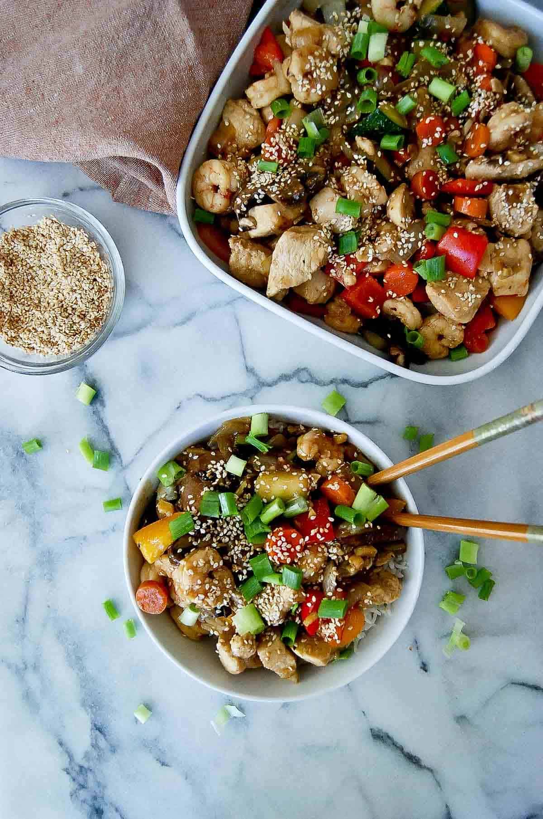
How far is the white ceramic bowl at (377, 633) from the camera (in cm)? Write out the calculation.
Edges: (123, 552), (424, 552)
Real span: about 16.0 cm
Apparent span = 424 - 123 = 301 px
Focal length: about 1170 px
Distance from the camera = focal length * real span / apparent span = 1170 * 16.0 / 301 = 62.2 cm
